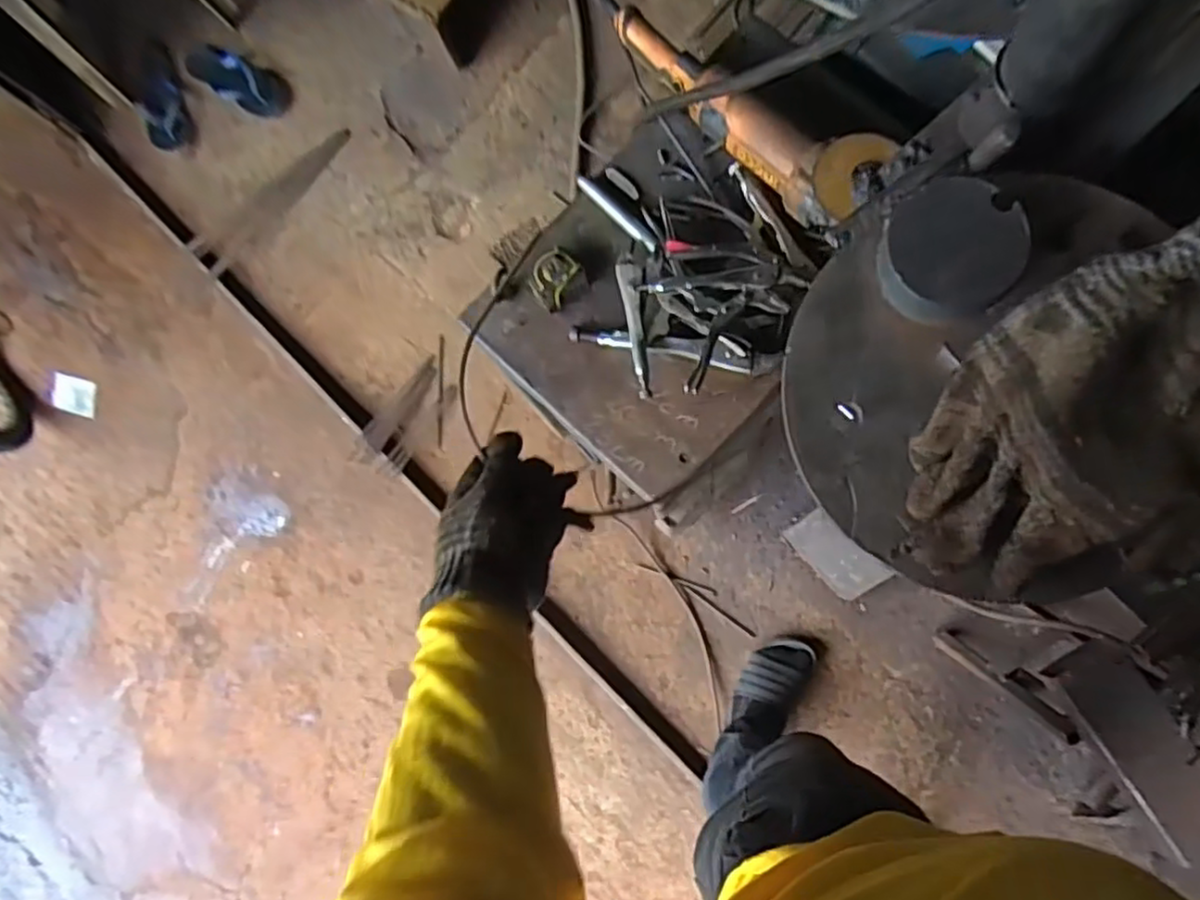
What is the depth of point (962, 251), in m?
0.36
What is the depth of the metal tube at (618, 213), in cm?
77.0
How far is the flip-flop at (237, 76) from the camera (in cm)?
141.4
